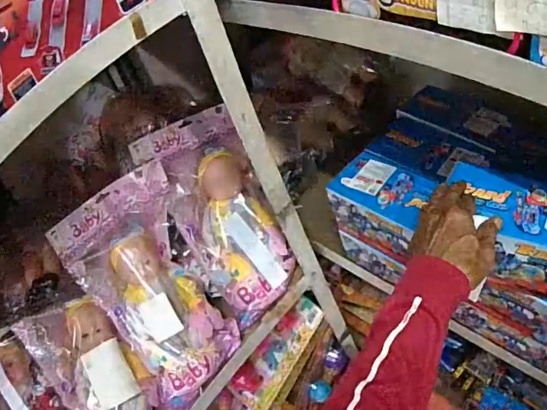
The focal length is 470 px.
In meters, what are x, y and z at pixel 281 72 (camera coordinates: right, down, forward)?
(0.005, -0.342, 1.199)

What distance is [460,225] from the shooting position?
410mm

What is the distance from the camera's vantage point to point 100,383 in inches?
29.23

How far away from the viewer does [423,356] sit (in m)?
0.35

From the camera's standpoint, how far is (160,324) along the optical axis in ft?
2.59

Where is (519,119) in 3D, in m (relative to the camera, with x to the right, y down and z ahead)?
(0.413, -0.164, 0.738)

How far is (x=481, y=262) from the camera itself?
15.69 inches

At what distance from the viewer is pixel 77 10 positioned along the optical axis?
1.418 feet

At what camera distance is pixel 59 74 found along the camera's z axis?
0.45 m

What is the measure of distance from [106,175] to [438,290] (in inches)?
35.11

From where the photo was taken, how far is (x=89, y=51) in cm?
45.8

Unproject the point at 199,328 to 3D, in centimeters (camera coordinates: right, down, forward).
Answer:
(-13.6, 20.7, 80.4)

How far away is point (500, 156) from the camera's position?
2.244 feet
